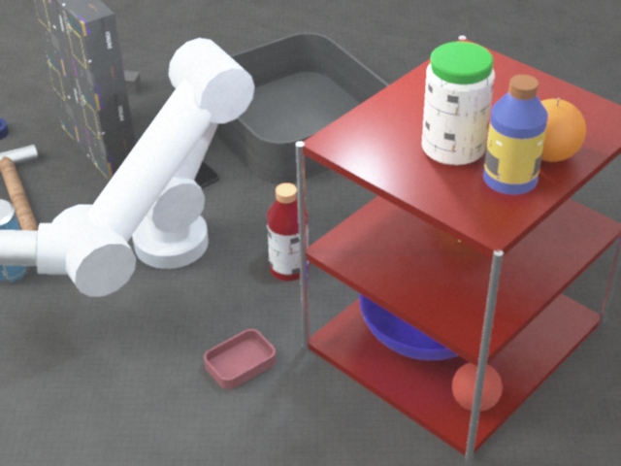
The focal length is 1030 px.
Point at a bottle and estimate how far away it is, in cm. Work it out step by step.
Pixel: (516, 138)
Endpoints: (509, 194), (524, 75)
Apparent span = √((524 − 509)² + (194 − 75)²) = 120 px
True span ≈ 13.7 cm
Distance = focal length × true span / apparent span = 1030 × 13.7 / 120 = 117.6 cm
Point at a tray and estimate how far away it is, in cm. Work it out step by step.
Pixel: (240, 358)
Endpoints: (210, 375), (267, 342)
Apparent span = √((267 − 210)² + (375 − 342)²) = 66 px
True span ≈ 9.8 cm
Distance = focal length × true span / apparent span = 1030 × 9.8 / 66 = 152.9 cm
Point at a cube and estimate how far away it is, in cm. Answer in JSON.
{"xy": [132, 82], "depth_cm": 195.5}
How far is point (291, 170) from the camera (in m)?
1.745
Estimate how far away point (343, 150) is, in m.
1.230
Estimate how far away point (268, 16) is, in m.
2.190
